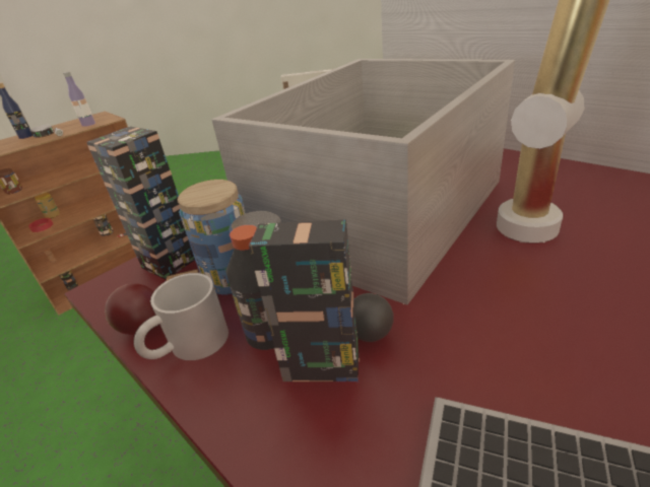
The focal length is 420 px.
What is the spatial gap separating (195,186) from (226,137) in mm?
82

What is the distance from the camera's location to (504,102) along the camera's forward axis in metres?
0.694

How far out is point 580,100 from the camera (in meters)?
0.547

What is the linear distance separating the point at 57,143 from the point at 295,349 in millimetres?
2142

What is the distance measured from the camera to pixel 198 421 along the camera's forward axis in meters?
0.433

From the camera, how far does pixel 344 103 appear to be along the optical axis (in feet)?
2.687

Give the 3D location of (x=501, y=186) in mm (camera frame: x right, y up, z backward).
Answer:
(334, 109, -787)

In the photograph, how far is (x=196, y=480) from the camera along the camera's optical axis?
4.225ft

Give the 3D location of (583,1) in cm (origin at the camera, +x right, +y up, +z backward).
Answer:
(28.6, 26.8, -45.9)

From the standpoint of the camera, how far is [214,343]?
1.663ft

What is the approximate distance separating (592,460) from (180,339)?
1.380 feet

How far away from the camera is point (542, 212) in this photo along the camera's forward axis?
61.5cm

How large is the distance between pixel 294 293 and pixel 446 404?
183 mm

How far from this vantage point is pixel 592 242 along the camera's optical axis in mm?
611

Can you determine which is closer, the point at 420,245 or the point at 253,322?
the point at 253,322

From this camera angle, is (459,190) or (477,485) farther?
(459,190)

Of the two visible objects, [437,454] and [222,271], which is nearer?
[437,454]

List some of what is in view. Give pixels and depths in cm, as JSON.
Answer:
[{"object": "box", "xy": [308, 298], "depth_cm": 39.1}, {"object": "ball", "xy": [129, 307], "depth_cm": 51.6}]
